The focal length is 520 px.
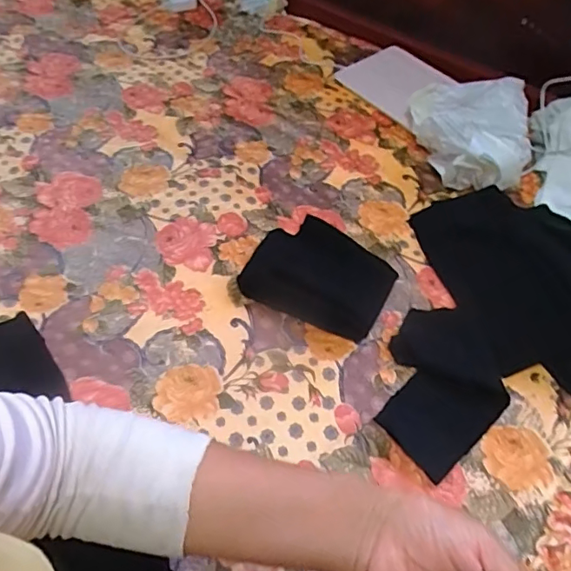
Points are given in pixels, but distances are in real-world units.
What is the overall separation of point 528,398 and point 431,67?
68.8 cm

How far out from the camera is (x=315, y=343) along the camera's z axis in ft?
2.19

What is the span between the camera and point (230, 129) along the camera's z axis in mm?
956

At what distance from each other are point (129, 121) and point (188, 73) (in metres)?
0.20

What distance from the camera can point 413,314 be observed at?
716 mm

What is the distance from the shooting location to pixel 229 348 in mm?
659

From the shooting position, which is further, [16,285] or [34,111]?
[34,111]

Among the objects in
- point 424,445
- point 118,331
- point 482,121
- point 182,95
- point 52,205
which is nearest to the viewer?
point 424,445

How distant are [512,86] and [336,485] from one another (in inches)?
32.50

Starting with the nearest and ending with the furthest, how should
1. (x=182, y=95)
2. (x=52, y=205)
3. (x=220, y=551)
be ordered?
(x=220, y=551)
(x=52, y=205)
(x=182, y=95)

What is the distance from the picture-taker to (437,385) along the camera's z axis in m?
0.64

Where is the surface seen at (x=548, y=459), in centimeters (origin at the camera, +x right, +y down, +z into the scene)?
(29.4, 19.4, 59.8)

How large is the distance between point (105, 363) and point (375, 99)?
0.76 meters

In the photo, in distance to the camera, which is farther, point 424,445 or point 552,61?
point 552,61

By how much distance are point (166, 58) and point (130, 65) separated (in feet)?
0.26

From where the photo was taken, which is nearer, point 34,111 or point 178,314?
point 178,314

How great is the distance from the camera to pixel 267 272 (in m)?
0.71

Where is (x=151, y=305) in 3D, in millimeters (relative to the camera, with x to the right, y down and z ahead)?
(-179, 27, 692)

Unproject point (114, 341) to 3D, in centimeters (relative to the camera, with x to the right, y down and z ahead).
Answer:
(-21.9, 7.1, 66.0)

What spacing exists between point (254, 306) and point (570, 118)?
25.21 inches

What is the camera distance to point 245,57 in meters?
1.12

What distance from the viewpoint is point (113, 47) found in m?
1.12

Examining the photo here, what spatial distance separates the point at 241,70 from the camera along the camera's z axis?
1.10 meters
